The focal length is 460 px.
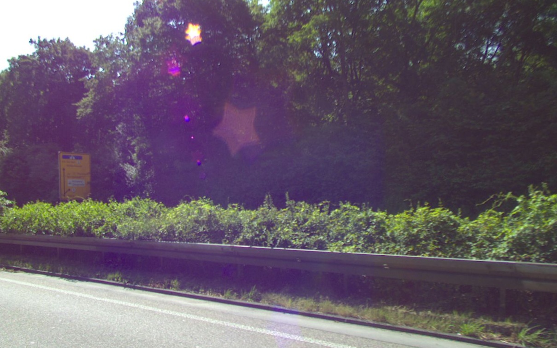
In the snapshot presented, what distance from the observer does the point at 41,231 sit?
10930mm

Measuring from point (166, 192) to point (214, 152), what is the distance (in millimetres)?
4746

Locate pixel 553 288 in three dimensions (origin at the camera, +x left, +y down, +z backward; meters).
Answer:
(-2.92, 1.21, -5.39)

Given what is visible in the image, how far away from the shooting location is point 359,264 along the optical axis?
6542mm

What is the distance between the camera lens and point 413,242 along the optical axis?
22.4 feet

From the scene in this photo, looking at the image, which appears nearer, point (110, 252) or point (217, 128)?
point (110, 252)

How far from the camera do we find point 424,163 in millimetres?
23819

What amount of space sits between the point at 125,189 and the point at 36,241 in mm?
26441

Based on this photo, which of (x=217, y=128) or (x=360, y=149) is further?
(x=217, y=128)

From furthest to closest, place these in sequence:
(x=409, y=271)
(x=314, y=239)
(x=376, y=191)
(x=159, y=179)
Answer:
1. (x=159, y=179)
2. (x=376, y=191)
3. (x=314, y=239)
4. (x=409, y=271)

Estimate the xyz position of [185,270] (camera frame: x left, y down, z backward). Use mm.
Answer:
(1872, 1903, -9052)

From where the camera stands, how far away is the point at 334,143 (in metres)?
27.2

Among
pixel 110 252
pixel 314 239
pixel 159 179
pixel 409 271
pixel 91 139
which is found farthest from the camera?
pixel 91 139

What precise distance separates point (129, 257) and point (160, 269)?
2.66ft

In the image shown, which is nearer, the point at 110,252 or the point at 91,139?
the point at 110,252

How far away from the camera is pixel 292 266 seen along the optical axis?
7031mm

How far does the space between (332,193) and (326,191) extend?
377mm

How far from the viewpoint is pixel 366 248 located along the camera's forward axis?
22.8ft

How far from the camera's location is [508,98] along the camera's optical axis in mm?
23456

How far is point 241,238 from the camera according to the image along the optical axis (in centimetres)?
803

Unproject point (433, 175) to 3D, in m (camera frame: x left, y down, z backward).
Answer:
(-7.12, 0.14, -22.85)

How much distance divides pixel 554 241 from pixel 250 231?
4.19m

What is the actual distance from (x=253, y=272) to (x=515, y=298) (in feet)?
13.4
